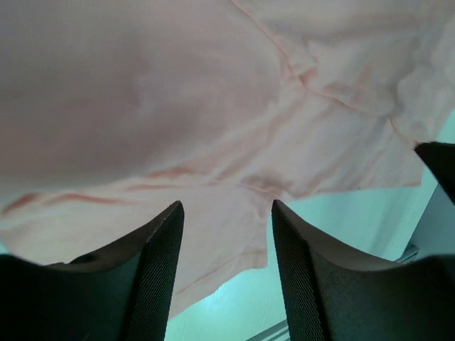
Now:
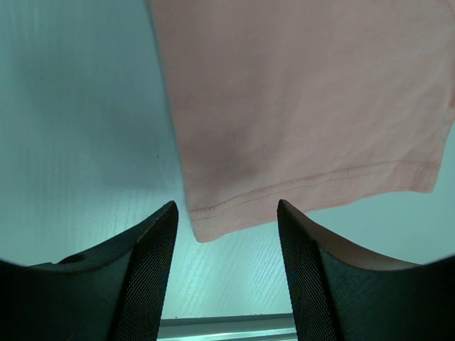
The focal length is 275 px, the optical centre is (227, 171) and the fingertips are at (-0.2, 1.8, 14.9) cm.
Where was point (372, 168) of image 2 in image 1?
[222, 267]
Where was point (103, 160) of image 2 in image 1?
out of view
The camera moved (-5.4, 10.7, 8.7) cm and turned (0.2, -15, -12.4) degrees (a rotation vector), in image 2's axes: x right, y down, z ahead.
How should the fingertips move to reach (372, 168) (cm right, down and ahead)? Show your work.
Match in image 1: (222, 267)
Lens distortion: small
Without the rotation = (222, 267) rotated by (-0.2, 15, 12.4) degrees = (273, 275)
Parallax in y = 275 − 168 = 107 px
Pixels from centre = 275 − 171 = 104 px
Depth = (focal length × move down − pixels from centre × move ahead) ÷ parallax = (275 × 10.7 − 104 × 8.7) ÷ 107 = (2942.5 − 904.8) ÷ 107 = 2037.7 ÷ 107 = 19.0 cm
Right of the camera ≈ 10.1 cm
Down from the camera ≈ -0.3 cm
Offset = (right, down, depth) − fingertips = (10.1, -0.3, 19.0) − (-0.2, 1.8, 14.9) = (10.3, -2.1, 4.1) cm
Between the fingers? no
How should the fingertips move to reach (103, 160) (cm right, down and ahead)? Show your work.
Match in image 1: out of view, so can't triangulate
Estimated depth ≈ 13.7 cm
Right of the camera = (x − centre x) × depth ÷ focal length = (103 − 227) × 13.7 ÷ 275 = -6.2 cm
Down from the camera = (y − centre y) × depth ÷ focal length = (160 − 171) × 13.7 ÷ 275 = -0.5 cm
Offset = (right, down, depth) − fingertips = (-6.2, -0.5, 13.7) − (-0.2, 1.8, 14.9) = (-6.0, -2.3, -1.2) cm
Between the fingers? no
